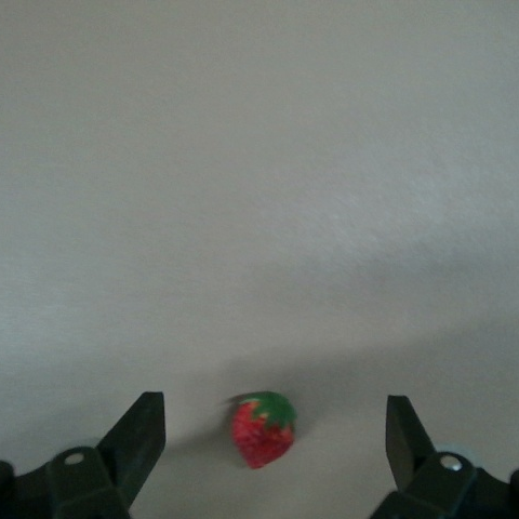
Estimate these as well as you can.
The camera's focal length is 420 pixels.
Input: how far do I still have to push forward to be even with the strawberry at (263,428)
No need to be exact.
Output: 0.03 metres
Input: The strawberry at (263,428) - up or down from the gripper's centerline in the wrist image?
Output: down
